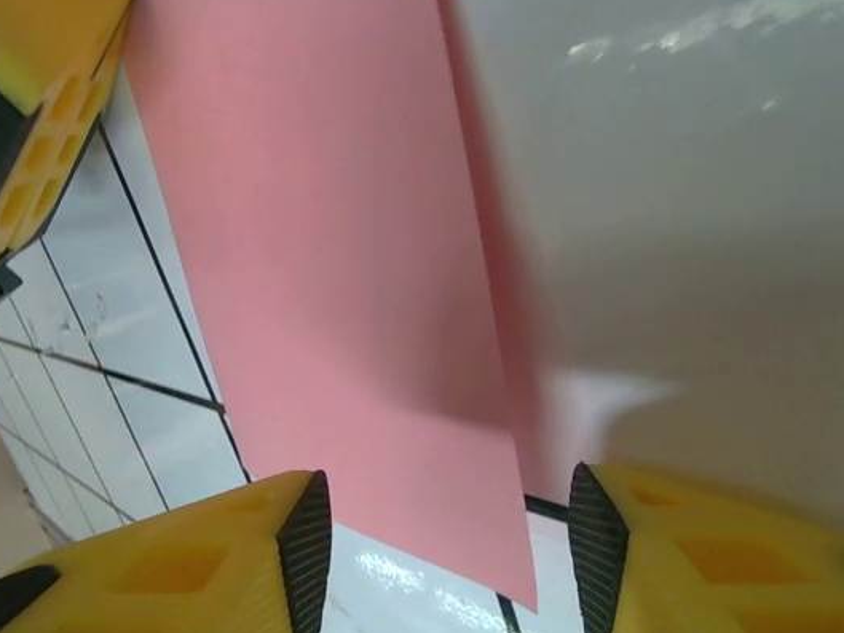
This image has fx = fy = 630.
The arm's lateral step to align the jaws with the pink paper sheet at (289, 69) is 1.1in to the left.
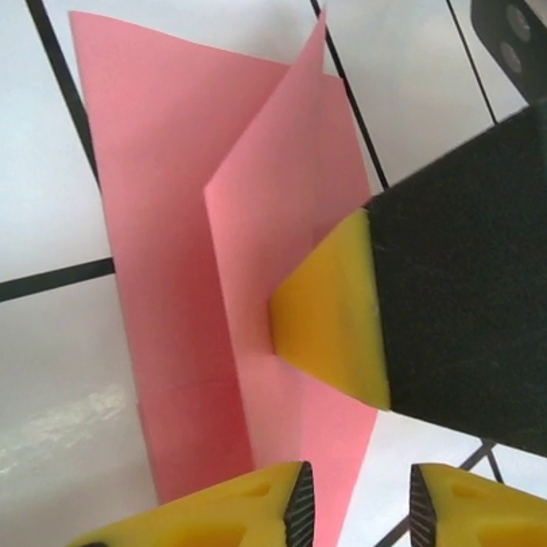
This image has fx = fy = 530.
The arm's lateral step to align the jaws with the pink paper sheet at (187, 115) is 1.9in to the left.
